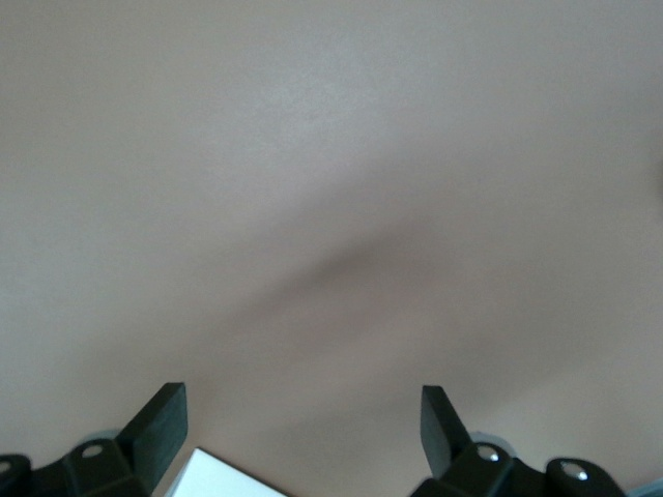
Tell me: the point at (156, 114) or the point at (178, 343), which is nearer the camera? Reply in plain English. Looks like the point at (156, 114).
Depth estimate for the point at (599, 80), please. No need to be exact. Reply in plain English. I'd estimate 0.40 metres.
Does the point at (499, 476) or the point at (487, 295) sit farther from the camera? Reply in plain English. The point at (487, 295) is deeper.
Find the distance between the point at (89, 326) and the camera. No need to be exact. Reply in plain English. I'd estimate 0.46 metres.
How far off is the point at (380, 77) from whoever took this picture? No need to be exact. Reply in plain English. The camera is 0.39 metres from the point at (380, 77).
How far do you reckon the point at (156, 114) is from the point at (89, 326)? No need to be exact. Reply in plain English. Best guess: 0.26 metres.
